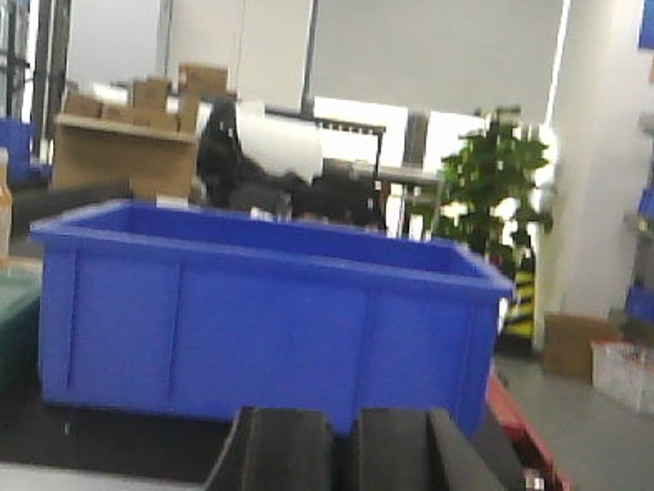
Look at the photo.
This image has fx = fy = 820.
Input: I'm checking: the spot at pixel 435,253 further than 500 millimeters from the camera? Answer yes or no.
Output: Yes.
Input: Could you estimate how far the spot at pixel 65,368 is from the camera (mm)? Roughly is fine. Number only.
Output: 825
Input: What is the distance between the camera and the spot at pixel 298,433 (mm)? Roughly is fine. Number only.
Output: 107
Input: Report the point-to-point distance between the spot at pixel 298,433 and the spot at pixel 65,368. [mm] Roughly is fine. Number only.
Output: 768
